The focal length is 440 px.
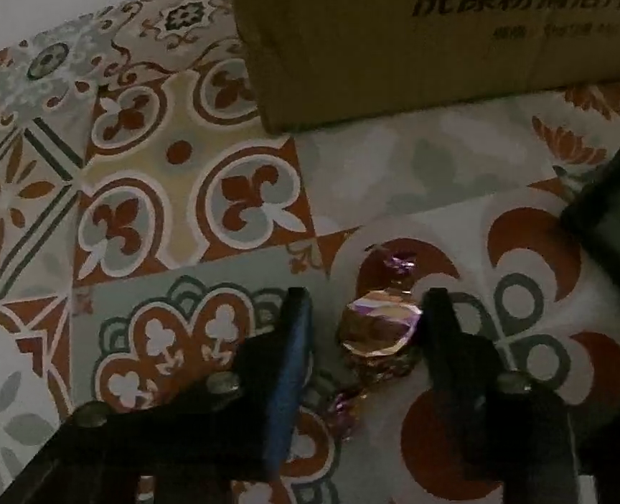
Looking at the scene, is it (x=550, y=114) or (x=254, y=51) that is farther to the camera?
(x=550, y=114)

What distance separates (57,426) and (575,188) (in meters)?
0.198

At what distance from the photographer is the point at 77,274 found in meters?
0.145

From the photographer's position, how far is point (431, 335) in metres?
0.106

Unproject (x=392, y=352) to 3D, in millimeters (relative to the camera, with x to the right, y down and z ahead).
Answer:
(21, 26, 111)

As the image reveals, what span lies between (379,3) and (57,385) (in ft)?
0.518

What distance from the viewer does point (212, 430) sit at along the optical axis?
0.074 m

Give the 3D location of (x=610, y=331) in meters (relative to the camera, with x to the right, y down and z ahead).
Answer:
(0.093, 0.029, 0.115)

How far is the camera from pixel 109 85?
0.619 ft

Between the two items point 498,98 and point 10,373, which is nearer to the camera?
point 10,373

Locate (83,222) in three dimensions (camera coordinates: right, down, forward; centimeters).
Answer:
(-8.8, -0.8, 15.5)

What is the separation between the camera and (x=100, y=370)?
5.09 inches

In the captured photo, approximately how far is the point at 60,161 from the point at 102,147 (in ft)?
0.074

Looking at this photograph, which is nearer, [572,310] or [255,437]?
[255,437]

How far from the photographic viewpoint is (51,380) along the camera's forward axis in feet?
0.422

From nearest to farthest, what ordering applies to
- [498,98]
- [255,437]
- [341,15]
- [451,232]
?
[255,437] < [341,15] < [451,232] < [498,98]

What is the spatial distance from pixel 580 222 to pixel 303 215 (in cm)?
9.2

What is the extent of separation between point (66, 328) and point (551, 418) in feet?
0.476

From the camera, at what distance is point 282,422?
0.276 ft

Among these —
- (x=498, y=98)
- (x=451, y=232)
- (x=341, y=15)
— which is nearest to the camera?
(x=341, y=15)

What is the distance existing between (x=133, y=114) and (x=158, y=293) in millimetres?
87

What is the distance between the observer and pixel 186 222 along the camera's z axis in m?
0.149

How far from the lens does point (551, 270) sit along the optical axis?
127mm
